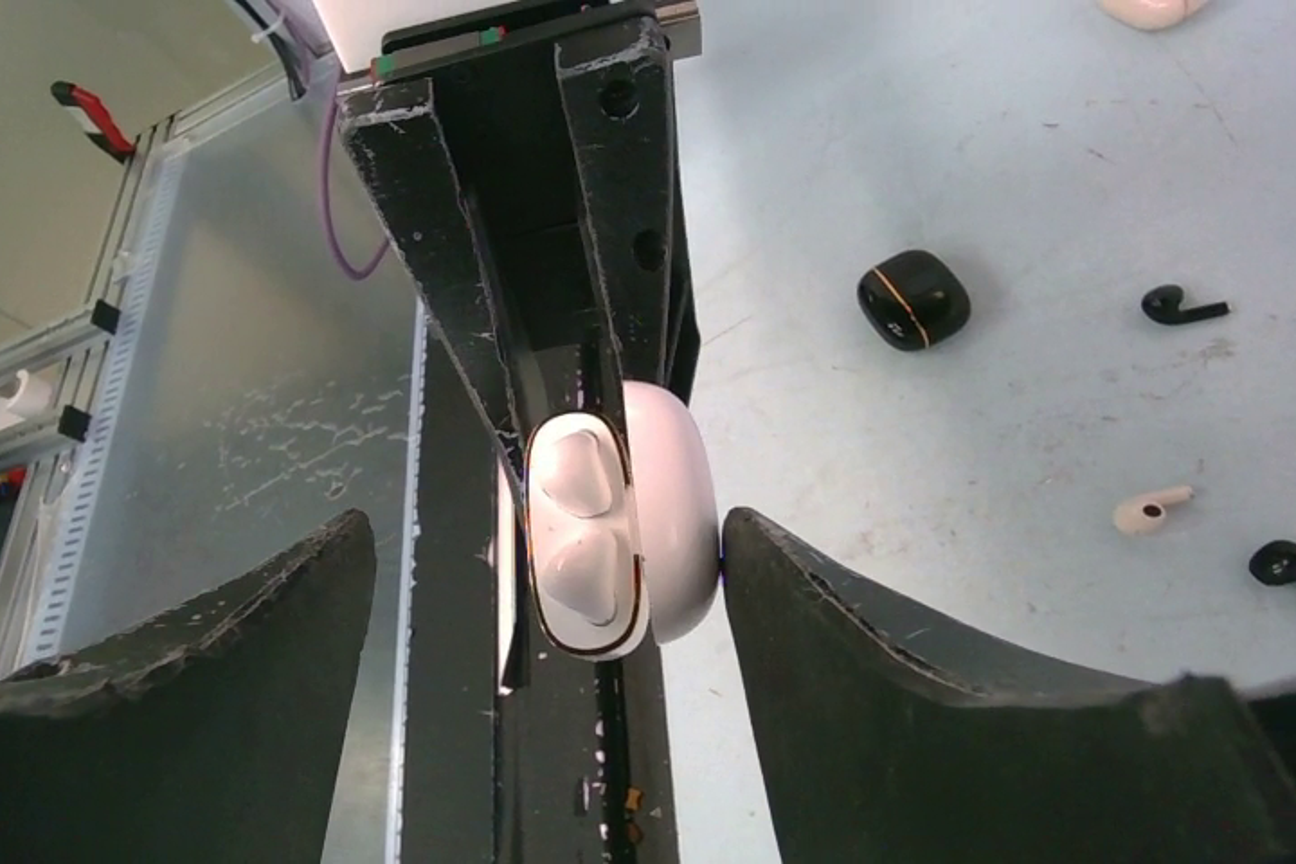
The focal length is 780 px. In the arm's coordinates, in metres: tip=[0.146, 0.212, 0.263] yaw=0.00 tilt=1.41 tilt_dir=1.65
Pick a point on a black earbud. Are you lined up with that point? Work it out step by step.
Black earbud: at (1163, 306)
Going straight down, the gripper lands at: (563, 540)
Gap right in the image ~ 0.189 m
Gap up in the image ~ 0.158 m
Image right, in the arm's axes = (cos(yaw), sin(yaw)) = (cos(0.00), sin(0.00)) = (1.000, 0.000)
Image up, in the arm's axes = (-sin(yaw), cos(yaw)) = (0.000, 1.000)
Move = gap right * image right + gap up * image up = 0.189 * (1.000, 0.000) + 0.158 * (0.000, 1.000) = (0.189, 0.158) m
Goal = tip + move = (0.146, 0.212) + (0.189, 0.158) = (0.335, 0.370) m
Length of the move = sqrt(0.189**2 + 0.158**2) = 0.246 m
Lined up (within 0.02 m)? 0.246 >= 0.02, so no
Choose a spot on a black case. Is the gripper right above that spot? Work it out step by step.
Black case: at (915, 297)
Going straight down, the gripper lands at: (563, 540)
Gap right in the image ~ 0.092 m
Gap up in the image ~ 0.187 m
Image right, in the arm's axes = (cos(yaw), sin(yaw)) = (cos(0.00), sin(0.00)) = (1.000, 0.000)
Image up, in the arm's axes = (-sin(yaw), cos(yaw)) = (0.000, 1.000)
Move = gap right * image right + gap up * image up = 0.092 * (1.000, 0.000) + 0.187 * (0.000, 1.000) = (0.092, 0.187) m
Goal = tip + move = (0.146, 0.212) + (0.092, 0.187) = (0.238, 0.399) m
Length of the move = sqrt(0.092**2 + 0.187**2) = 0.208 m
Lined up (within 0.02 m)? 0.208 >= 0.02, so no
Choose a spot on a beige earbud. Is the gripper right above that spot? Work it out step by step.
Beige earbud: at (1152, 508)
Going straight down, the gripper lands at: (563, 540)
Gap right in the image ~ 0.156 m
Gap up in the image ~ 0.068 m
Image right, in the arm's axes = (cos(yaw), sin(yaw)) = (cos(0.00), sin(0.00)) = (1.000, 0.000)
Image up, in the arm's axes = (-sin(yaw), cos(yaw)) = (0.000, 1.000)
Move = gap right * image right + gap up * image up = 0.156 * (1.000, 0.000) + 0.068 * (0.000, 1.000) = (0.156, 0.068) m
Goal = tip + move = (0.146, 0.212) + (0.156, 0.068) = (0.302, 0.280) m
Length of the move = sqrt(0.156**2 + 0.068**2) = 0.170 m
Lined up (within 0.02 m)? 0.170 >= 0.02, so no
